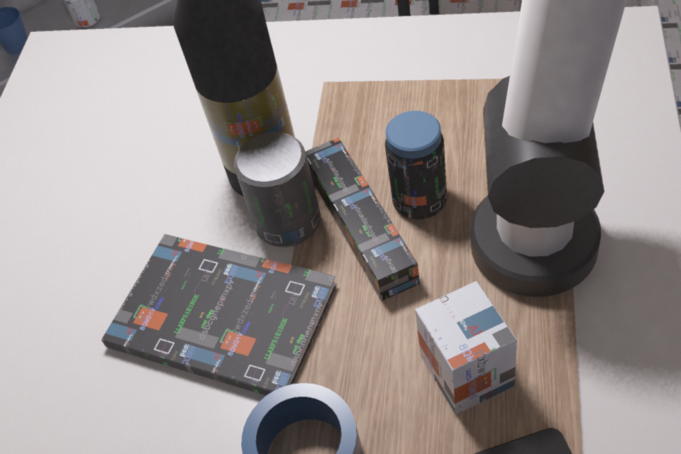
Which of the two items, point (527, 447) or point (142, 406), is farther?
point (142, 406)

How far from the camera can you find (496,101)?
794 mm

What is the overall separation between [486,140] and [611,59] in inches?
13.97

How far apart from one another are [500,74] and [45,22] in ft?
5.226

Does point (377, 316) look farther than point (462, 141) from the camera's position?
No

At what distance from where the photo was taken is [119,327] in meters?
0.900

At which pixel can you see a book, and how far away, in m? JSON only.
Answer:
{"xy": [222, 314], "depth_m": 0.893}

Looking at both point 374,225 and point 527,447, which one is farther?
point 374,225

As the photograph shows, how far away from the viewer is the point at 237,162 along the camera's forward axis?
34.98 inches

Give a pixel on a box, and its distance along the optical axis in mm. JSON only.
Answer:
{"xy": [467, 347], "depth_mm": 752}

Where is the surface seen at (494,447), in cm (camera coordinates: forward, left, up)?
(77.7, -13.7, -19.6)

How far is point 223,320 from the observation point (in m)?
0.889

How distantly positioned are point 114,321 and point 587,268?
482 millimetres

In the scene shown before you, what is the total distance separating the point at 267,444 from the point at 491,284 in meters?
0.275

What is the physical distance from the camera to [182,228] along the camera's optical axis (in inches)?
39.04

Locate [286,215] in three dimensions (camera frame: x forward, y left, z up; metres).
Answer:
(0.907, 0.055, 0.012)

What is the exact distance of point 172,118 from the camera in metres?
1.103

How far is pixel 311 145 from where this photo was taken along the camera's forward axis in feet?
3.425

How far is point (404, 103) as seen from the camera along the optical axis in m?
1.063
